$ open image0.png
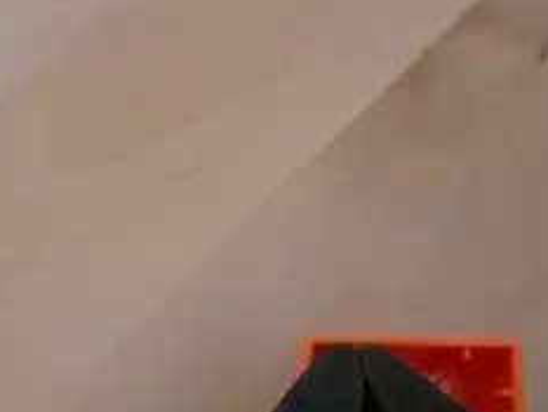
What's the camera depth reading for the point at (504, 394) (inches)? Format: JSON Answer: {"result_in": 4.7}
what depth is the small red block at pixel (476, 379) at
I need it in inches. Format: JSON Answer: {"result_in": 4.7}
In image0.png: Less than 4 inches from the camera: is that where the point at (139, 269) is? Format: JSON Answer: {"result": false}
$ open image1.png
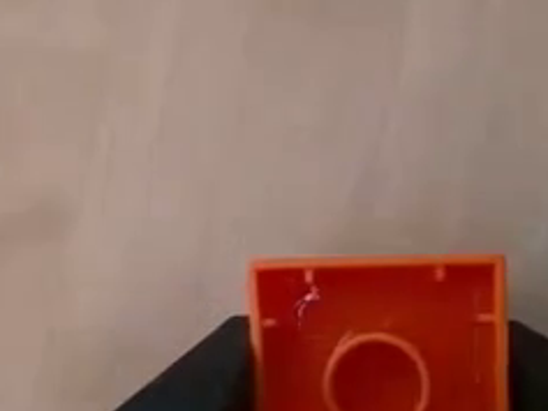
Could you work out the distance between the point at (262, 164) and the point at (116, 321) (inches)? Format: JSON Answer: {"result_in": 1.3}
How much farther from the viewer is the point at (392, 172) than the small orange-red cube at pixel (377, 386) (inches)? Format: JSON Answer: {"result_in": 1.0}
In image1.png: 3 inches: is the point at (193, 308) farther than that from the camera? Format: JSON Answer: {"result": true}
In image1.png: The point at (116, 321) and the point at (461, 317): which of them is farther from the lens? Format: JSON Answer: {"result": "point at (116, 321)"}
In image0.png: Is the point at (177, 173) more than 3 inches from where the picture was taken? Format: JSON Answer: {"result": true}
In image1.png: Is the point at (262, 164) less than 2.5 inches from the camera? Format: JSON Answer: {"result": false}
